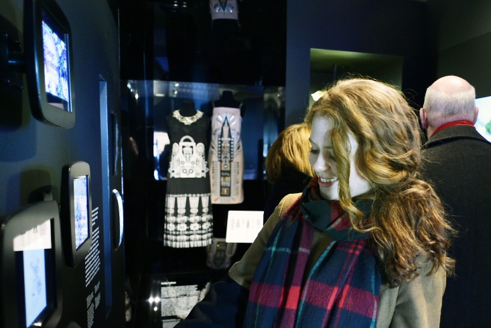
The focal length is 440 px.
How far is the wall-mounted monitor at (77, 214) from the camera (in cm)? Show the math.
Edges: (74, 162), (77, 264)
Real size ≈ 30.1 cm
Size in pixels = √((77 - 74)² + (264 - 162)²) = 102 px
Depth = focal length × real size / size in pixels = 440 × 30.1 / 102 = 129.8 cm
